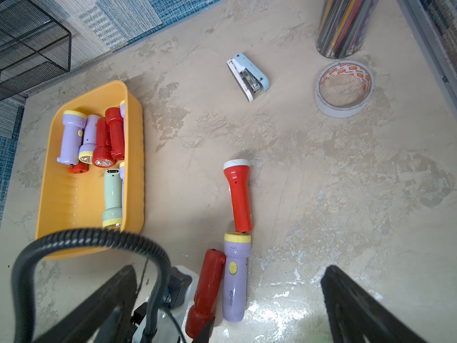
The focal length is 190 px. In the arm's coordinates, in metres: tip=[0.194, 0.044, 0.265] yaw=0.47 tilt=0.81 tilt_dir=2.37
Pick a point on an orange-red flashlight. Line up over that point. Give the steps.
Orange-red flashlight: pixel (238, 198)
Spot straight below the gripper: (279, 246)
Gap right in the picture ~ -0.061 m
Gap up in the picture ~ 0.072 m
Picture right, in the arm's axes = (cos(yaw), sin(yaw)) = (cos(0.47), sin(0.47)) = (0.892, 0.453)
Picture up, in the arm's axes = (-sin(yaw), cos(yaw)) = (-0.453, 0.892)
Move = gap right * picture right + gap up * picture up = -0.061 * (0.892, 0.453) + 0.072 * (-0.453, 0.892) = (-0.087, 0.037) m
Target = tip + move = (0.194, 0.044) + (-0.087, 0.037) = (0.107, 0.081) m
Distance to move = sqrt((-0.087)**2 + 0.037**2) = 0.095 m
Lined up before the move (within 0.02 m)? 0.095 >= 0.02, so no
